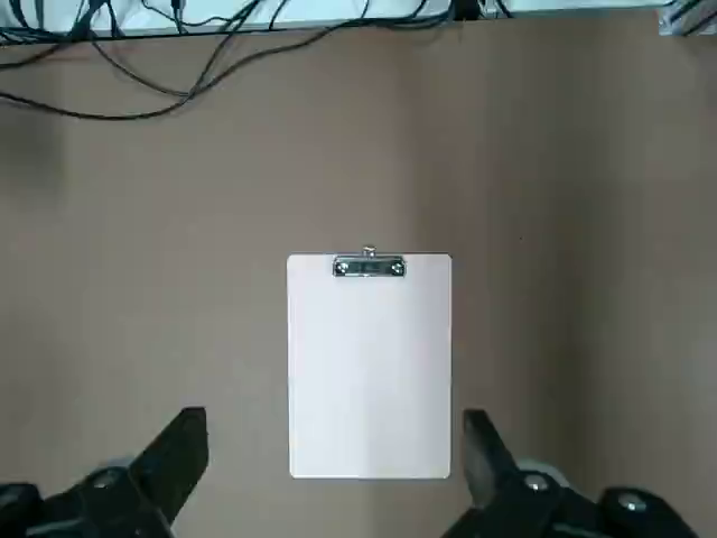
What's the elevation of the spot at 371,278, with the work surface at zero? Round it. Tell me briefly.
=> Its height is 0 centimetres.
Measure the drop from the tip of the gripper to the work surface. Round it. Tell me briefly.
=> The tips are 44 centimetres up.
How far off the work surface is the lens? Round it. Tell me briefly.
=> The camera is at 59 centimetres.
